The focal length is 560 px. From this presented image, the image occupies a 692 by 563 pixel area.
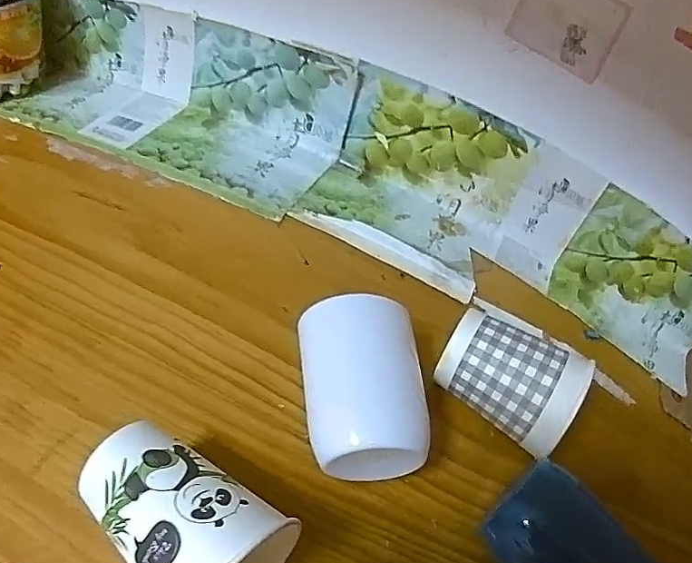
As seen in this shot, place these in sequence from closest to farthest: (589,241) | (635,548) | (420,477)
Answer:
(635,548)
(420,477)
(589,241)

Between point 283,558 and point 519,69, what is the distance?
0.36 meters

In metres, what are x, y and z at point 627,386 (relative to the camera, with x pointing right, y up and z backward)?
(0.228, -0.071, -0.404)

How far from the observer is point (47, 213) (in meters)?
0.38

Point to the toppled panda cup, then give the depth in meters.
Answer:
(188, 518), 0.193 meters

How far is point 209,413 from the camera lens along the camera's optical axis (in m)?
0.30

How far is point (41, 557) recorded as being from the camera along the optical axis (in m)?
0.22

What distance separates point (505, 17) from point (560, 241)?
190 millimetres

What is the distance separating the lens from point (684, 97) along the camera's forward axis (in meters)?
0.33

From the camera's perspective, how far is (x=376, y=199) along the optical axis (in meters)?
0.47

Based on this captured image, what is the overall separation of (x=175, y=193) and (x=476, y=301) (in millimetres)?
242

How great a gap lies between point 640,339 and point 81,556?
0.46 meters

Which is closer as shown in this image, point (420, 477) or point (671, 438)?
point (420, 477)

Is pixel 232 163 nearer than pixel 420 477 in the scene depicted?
No

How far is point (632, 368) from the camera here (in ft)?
1.38

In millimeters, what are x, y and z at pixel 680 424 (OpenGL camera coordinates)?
(284, -99, -396)

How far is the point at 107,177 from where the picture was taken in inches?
16.36

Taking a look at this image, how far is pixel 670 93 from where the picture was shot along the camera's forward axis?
33.7cm
